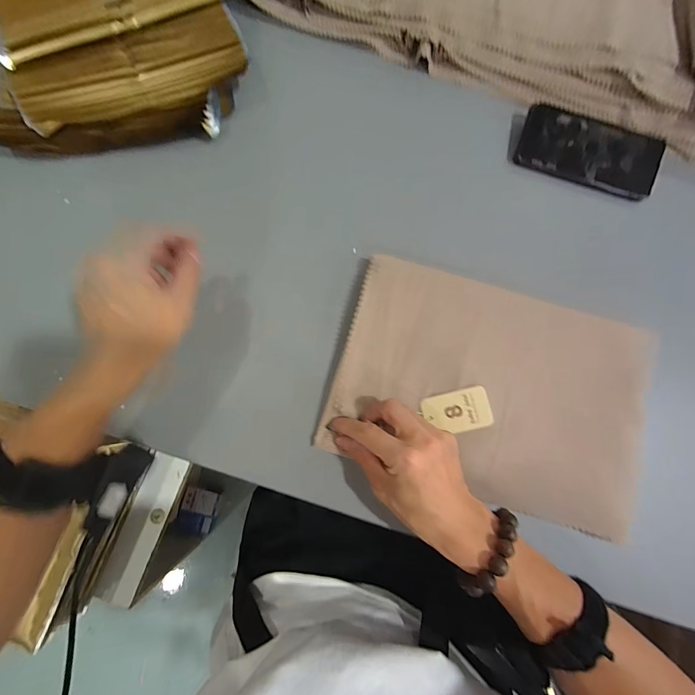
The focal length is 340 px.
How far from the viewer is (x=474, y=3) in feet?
1.296

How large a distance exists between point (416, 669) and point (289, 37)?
27.86 inches

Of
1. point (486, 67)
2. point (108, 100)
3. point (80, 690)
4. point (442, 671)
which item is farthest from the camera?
point (80, 690)

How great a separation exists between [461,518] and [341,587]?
0.198 meters

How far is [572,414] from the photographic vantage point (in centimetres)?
33.4

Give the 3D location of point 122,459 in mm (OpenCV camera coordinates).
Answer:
(-185, 92, 279)

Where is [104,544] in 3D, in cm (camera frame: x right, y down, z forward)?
(-44.7, 36.3, 62.3)

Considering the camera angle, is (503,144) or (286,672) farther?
(503,144)

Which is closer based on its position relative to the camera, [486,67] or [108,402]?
[108,402]

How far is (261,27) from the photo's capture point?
0.425 metres

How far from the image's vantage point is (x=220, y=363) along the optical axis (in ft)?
1.168

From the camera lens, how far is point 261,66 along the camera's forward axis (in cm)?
42.6

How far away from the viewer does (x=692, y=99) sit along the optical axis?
1.290 feet

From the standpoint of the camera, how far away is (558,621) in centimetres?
25.7

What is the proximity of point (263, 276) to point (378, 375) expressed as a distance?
0.574 ft

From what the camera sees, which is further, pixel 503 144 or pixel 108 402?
pixel 503 144

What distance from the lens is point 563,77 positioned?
40.6 centimetres

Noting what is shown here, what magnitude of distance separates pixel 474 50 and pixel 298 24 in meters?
0.223

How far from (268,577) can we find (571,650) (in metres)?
0.315

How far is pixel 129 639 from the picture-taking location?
0.874m

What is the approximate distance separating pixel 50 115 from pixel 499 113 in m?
0.510

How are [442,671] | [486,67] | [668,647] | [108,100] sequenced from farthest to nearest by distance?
[668,647]
[486,67]
[108,100]
[442,671]

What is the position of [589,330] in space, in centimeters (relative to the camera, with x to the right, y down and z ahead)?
(23.8, -1.6, 33.3)
